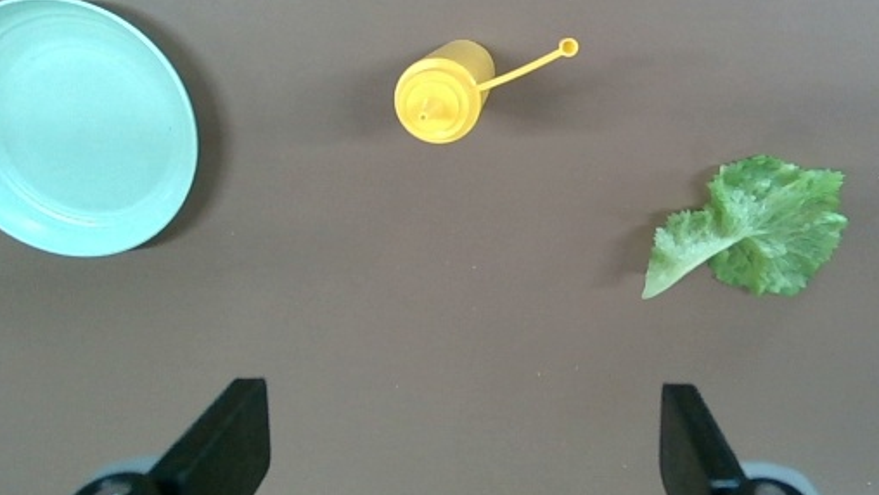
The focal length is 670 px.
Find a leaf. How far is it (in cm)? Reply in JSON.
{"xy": [770, 225], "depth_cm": 50.6}
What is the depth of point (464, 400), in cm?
57.0
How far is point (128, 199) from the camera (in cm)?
52.1
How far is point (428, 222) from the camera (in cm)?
53.0
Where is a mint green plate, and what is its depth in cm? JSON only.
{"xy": [78, 139], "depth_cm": 51.2}
